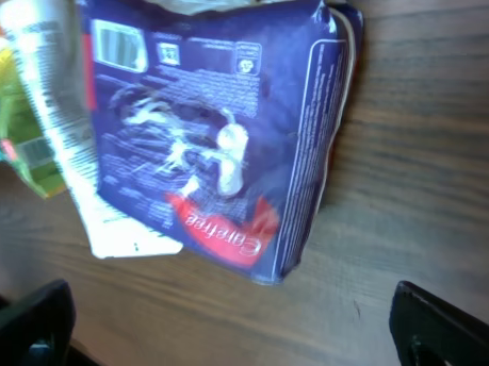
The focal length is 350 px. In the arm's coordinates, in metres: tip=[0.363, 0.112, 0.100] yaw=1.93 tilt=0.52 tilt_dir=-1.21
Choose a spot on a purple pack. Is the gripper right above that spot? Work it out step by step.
Purple pack: pixel (217, 83)
Where the gripper would land: (310, 197)
Gap right in the image ≈ -0.038 m
Gap up in the image ≈ 0.046 m
Image right, in the arm's axes = (cos(yaw), sin(yaw)) = (cos(1.93), sin(1.93)) = (-0.352, 0.936)
Image up, in the arm's axes = (-sin(yaw), cos(yaw)) = (-0.936, -0.352)
Move = gap right · image right + gap up · image up = -0.038 · (-0.352, 0.936) + 0.046 · (-0.936, -0.352) = (-0.030, -0.052) m
Goal = tip + move = (0.363, 0.112) + (-0.030, -0.052) = (0.333, 0.060) m
Length of the move = √((-0.030)² + (-0.052)²) = 0.060 m
Lined up (within 0.02 m)? 0.060 ≥ 0.02, so no
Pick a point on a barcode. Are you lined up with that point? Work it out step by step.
Barcode: pixel (118, 37)
Where the gripper would land: (310, 197)
Gap right in the image ≈ -0.090 m
Gap up in the image ≈ 0.063 m
Image right, in the arm's axes = (cos(yaw), sin(yaw)) = (cos(1.93), sin(1.93)) = (-0.352, 0.936)
Image up, in the arm's axes = (-sin(yaw), cos(yaw)) = (-0.936, -0.352)
Move = gap right · image right + gap up · image up = -0.090 · (-0.352, 0.936) + 0.063 · (-0.936, -0.352) = (-0.027, -0.106) m
Goal = tip + move = (0.363, 0.112) + (-0.027, -0.106) = (0.336, 0.006) m
Length of the move = √((-0.027)² + (-0.106)²) = 0.109 m
Lined up (within 0.02 m)? 0.109 ≥ 0.02, so no
